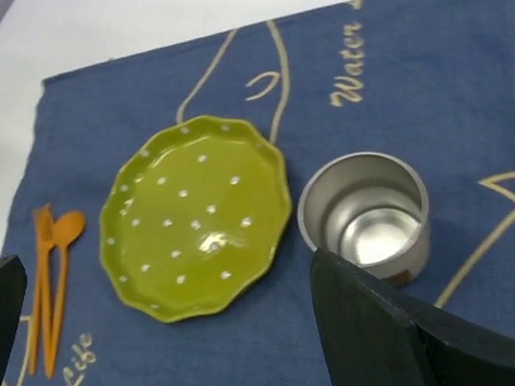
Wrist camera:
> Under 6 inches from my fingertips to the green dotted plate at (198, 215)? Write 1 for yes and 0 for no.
0
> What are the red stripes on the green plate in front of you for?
The plate has white dots, not red stripes.
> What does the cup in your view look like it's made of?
It looks like it's made of metal, probably stainless steel.
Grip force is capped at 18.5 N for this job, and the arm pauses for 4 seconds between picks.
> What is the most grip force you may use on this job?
You gave the cap as 18.5 N.
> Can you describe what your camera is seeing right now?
A green plate with white dots, a shiny metal cup and some orange utensils are laid out on a blue cloth with printed lettering, with dark gripper parts at the bottom edge.
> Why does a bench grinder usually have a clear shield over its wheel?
It protects the user's eyes and face from sparks and flying bits while still letting them see the work.
